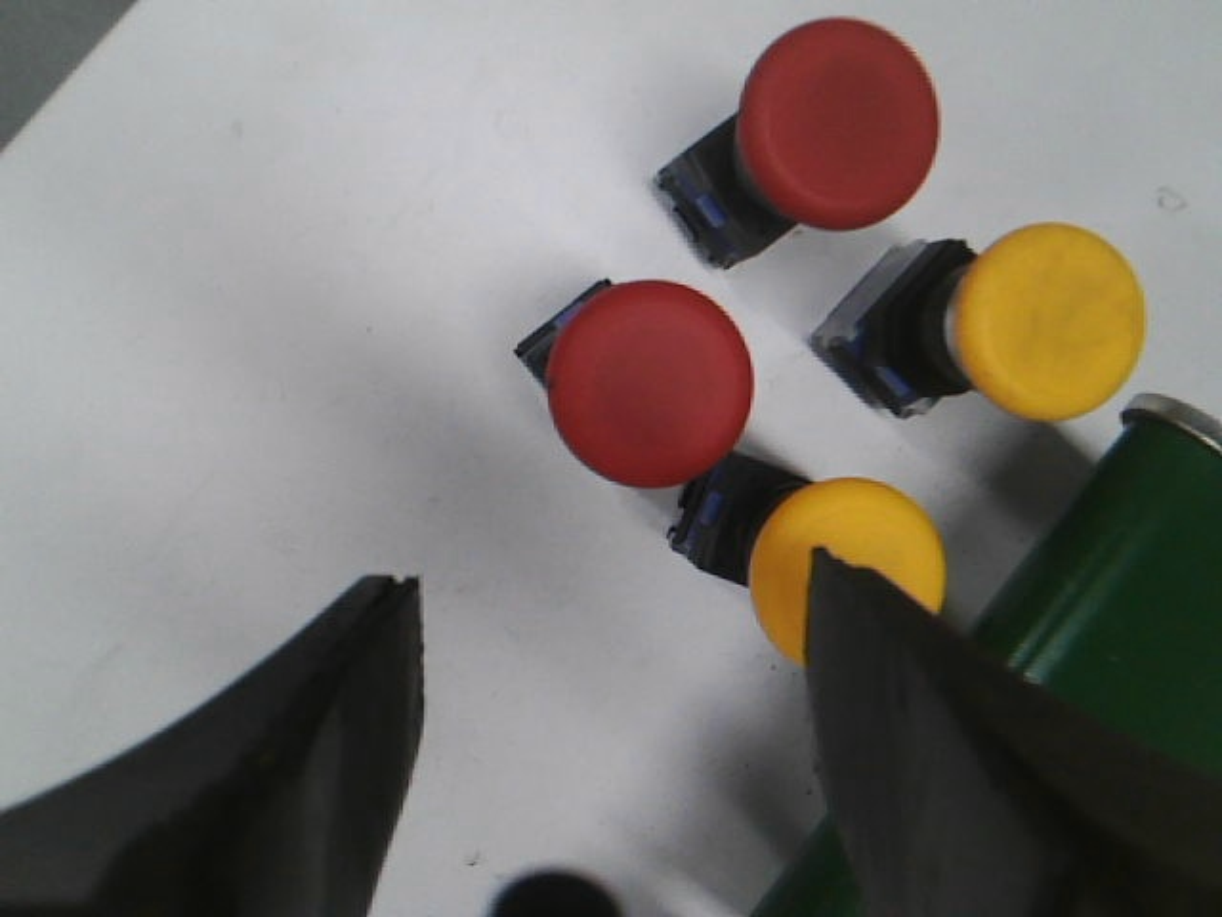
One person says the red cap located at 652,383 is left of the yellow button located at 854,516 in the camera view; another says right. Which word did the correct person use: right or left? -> left
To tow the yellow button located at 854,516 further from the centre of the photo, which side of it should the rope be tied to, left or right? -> right
